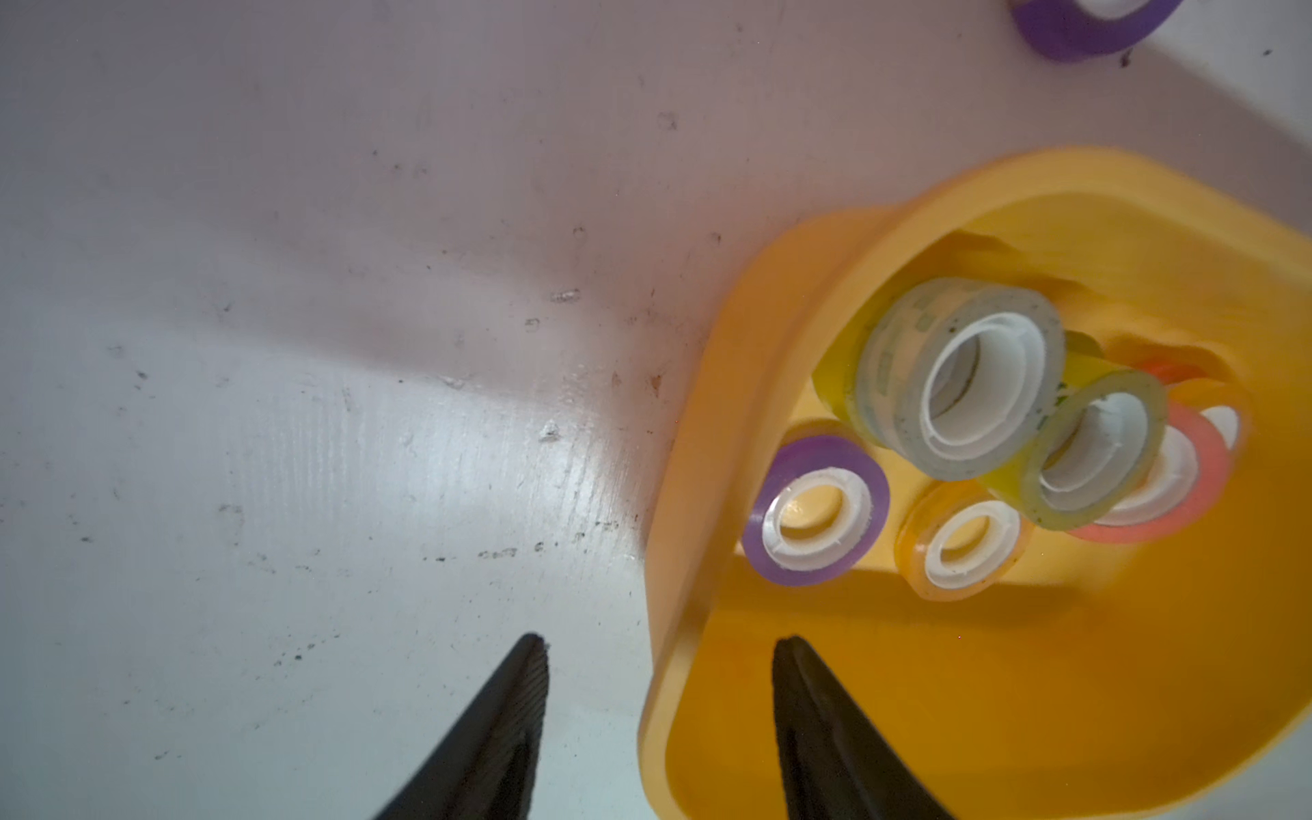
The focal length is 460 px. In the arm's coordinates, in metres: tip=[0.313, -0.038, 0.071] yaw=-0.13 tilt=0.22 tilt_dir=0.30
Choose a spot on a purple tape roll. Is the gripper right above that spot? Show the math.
Purple tape roll: at (822, 459)
Spot straight below the gripper: (656, 664)
Gap right in the image ~ 0.065 m
Gap up in the image ~ 0.013 m
Image right, in the arm's axes = (cos(yaw), sin(yaw)) = (cos(-0.13), sin(-0.13)) = (0.992, -0.130)
Image up, in the arm's axes = (-sin(yaw), cos(yaw)) = (0.130, 0.992)
Move = gap right * image right + gap up * image up = 0.065 * (0.992, -0.130) + 0.013 * (0.130, 0.992) = (0.066, 0.004) m
Target = tip + move = (0.313, -0.038) + (0.066, 0.004) = (0.379, -0.034) m
Distance to move = sqrt(0.066**2 + 0.004**2) = 0.066 m
Lined up (within 0.02 m)? 0.066 >= 0.02, so no
